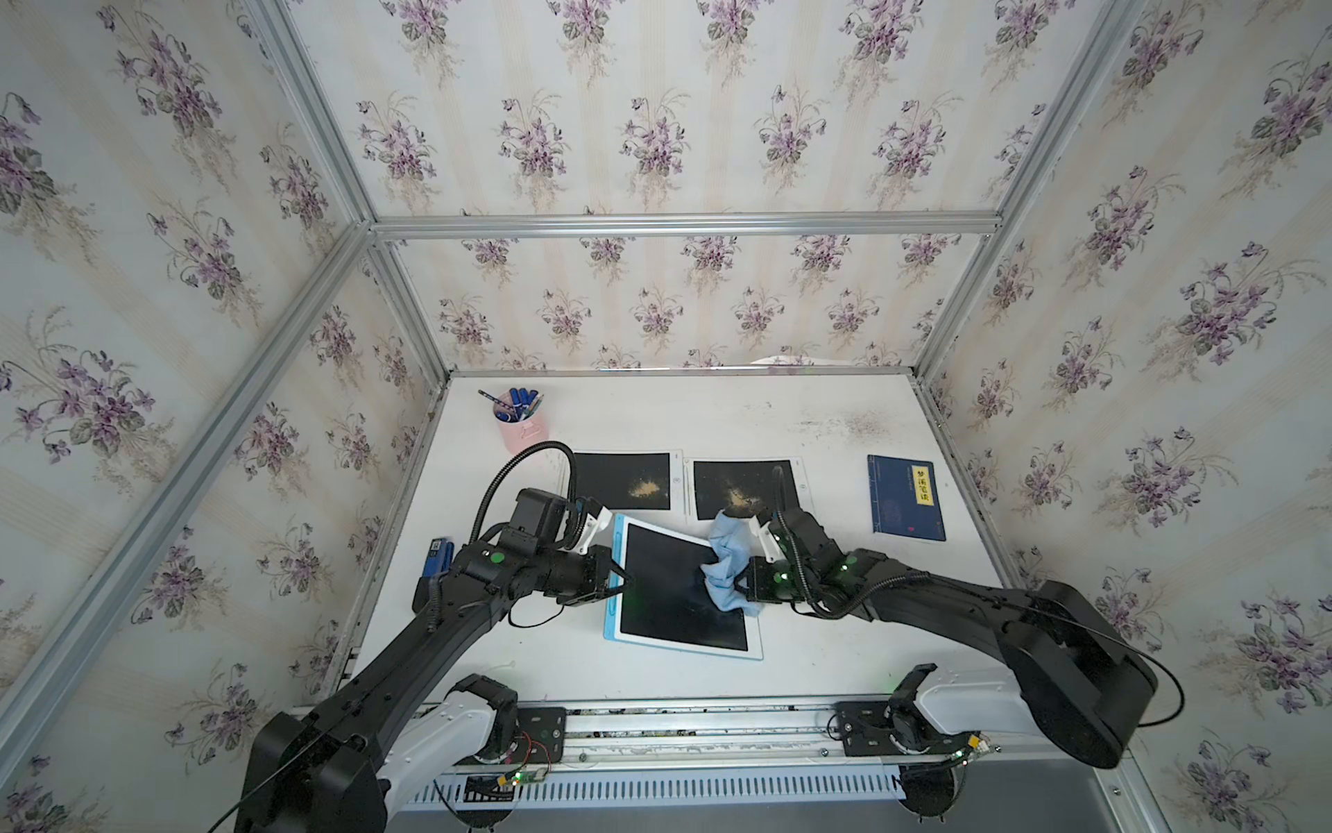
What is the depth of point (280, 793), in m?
0.411
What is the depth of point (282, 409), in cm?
77.2
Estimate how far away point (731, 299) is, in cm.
114.5
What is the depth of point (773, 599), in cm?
77.7
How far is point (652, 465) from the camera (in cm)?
105.5
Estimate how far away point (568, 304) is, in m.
1.142
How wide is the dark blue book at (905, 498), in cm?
13.8
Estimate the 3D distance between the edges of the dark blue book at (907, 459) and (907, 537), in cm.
17.5
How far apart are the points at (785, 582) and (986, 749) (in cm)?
36.8
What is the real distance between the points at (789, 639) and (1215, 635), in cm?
53.6
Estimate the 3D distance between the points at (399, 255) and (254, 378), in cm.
44.3
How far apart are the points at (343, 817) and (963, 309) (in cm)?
127.6
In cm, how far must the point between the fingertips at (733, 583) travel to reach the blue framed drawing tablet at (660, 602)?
21.4
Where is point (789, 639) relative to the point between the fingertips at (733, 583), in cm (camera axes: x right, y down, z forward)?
9.0, 8.7, -2.0
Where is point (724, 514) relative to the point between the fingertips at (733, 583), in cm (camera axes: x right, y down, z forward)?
-0.4, -10.0, 10.3
